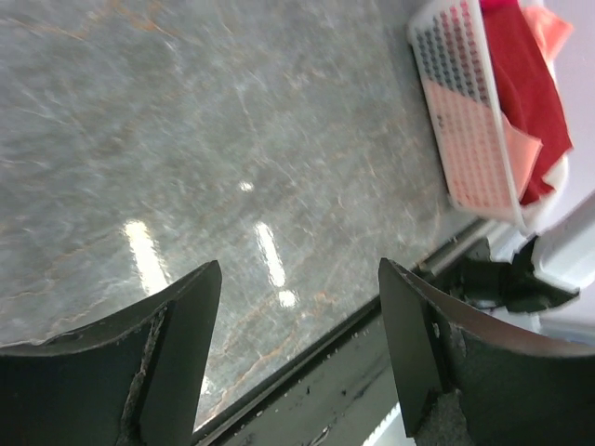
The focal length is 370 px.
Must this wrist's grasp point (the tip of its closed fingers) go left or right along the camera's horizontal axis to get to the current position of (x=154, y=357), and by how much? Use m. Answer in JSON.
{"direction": "left", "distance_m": 0.033}

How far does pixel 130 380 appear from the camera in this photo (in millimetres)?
74

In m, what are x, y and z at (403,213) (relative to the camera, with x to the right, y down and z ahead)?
(0.128, -0.015, 0.465)

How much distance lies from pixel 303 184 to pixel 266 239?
6.9cm

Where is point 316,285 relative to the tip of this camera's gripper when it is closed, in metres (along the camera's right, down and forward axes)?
(0.016, 0.042, 0.213)

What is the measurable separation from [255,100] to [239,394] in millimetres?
252

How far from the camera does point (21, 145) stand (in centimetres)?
21.1

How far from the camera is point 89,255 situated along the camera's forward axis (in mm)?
233

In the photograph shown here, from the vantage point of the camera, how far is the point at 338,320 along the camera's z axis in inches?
15.02

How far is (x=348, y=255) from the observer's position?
394 millimetres

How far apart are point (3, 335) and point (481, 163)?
0.50 meters

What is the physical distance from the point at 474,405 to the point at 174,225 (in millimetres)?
241

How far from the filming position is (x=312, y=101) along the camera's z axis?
1.207 ft

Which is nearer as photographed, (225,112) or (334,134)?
(225,112)

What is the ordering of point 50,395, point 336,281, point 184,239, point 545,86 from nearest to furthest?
point 50,395 → point 184,239 → point 336,281 → point 545,86

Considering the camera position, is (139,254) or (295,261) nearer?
(139,254)

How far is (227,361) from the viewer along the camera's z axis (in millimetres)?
294

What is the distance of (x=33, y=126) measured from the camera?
8.48 inches

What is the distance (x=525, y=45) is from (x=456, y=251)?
312 mm

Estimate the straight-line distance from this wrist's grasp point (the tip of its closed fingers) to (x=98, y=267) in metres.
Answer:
0.16

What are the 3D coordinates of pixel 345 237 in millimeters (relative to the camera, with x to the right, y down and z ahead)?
(46, 13, 392)

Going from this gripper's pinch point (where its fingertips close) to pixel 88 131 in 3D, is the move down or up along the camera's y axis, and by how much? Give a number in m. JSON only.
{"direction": "up", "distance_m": 0.080}

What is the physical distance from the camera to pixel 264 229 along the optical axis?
32.3 centimetres

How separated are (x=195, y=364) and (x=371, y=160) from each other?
0.35 m

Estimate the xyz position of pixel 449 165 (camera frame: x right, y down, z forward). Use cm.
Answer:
(20.7, -8.3, 51.0)

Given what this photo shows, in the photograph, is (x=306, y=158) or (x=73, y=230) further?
(x=306, y=158)

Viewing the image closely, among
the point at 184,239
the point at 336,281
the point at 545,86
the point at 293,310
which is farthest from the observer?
the point at 545,86
